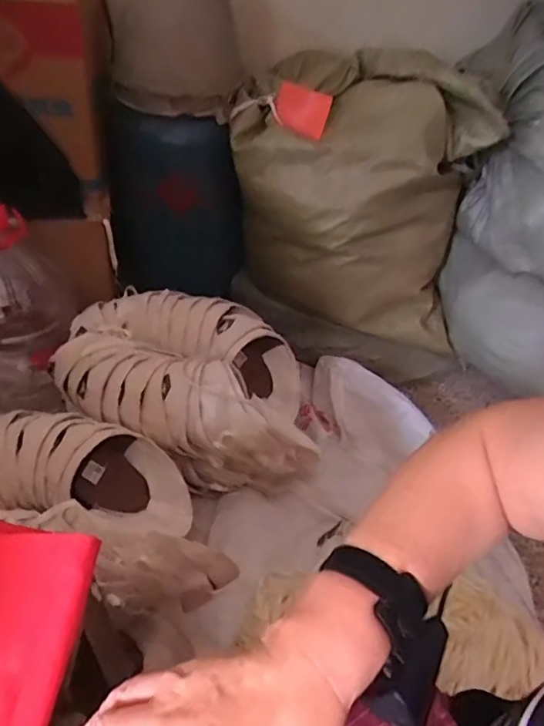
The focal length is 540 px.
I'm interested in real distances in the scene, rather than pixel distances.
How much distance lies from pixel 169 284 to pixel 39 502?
78.0 cm

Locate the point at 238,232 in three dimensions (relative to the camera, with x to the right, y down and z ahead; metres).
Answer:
(-0.076, -0.297, 1.240)

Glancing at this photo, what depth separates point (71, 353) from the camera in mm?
876

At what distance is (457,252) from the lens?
4.222ft

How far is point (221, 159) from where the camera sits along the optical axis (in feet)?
3.591

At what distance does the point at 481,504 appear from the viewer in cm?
36.3

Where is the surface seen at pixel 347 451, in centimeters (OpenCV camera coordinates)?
(15.7, 18.3, 112.8)

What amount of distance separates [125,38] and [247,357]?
632mm

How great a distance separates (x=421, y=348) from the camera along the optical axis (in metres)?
1.299

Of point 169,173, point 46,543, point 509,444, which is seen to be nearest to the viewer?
point 509,444

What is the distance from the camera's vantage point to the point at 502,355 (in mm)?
1200

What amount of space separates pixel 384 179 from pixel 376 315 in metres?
0.319

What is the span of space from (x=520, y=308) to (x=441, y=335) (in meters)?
0.192

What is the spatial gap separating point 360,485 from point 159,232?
75.3 centimetres

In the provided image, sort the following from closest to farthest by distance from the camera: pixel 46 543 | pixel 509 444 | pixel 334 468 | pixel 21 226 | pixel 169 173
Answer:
pixel 509 444 < pixel 46 543 < pixel 21 226 < pixel 334 468 < pixel 169 173

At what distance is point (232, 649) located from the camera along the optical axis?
0.800 meters

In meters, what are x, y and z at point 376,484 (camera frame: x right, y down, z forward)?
(0.197, 0.229, 1.029)

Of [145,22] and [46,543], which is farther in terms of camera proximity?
[145,22]

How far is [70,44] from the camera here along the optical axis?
88.9 cm

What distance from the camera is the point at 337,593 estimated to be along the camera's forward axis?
1.065ft

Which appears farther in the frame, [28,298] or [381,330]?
[381,330]

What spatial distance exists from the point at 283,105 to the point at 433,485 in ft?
2.760

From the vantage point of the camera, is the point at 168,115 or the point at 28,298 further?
the point at 168,115
